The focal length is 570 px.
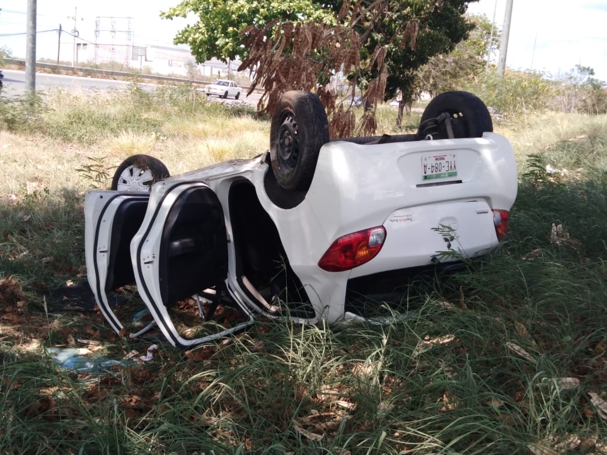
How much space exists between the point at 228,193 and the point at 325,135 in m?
0.94

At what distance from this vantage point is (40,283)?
4773mm

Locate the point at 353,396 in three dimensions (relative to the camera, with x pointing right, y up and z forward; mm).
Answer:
(242, -814, 2725)

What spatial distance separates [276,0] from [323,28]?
1433 cm

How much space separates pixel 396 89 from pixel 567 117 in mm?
7082

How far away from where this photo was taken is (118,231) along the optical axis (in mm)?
3652

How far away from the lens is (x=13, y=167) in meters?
8.38

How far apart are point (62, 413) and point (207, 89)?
3631cm

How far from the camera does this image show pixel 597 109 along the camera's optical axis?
51.3 ft

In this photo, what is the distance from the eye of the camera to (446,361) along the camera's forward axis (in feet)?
9.53

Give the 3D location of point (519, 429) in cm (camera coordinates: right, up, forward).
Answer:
(93, -87, 243)

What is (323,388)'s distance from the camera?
2.86 metres

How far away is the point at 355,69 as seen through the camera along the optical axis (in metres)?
4.88

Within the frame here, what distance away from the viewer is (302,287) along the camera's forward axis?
3.56m

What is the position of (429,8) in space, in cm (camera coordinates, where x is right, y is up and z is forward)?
(339, 589, 1525)

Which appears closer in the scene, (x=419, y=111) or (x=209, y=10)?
(x=209, y=10)

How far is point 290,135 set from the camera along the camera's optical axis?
3420mm

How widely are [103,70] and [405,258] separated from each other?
51767 mm

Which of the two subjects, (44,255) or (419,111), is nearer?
(44,255)

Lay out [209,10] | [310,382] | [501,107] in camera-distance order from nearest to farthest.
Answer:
1. [310,382]
2. [501,107]
3. [209,10]

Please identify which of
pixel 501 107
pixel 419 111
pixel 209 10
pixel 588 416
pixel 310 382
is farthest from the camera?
pixel 419 111

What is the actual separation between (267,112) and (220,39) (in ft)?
51.8
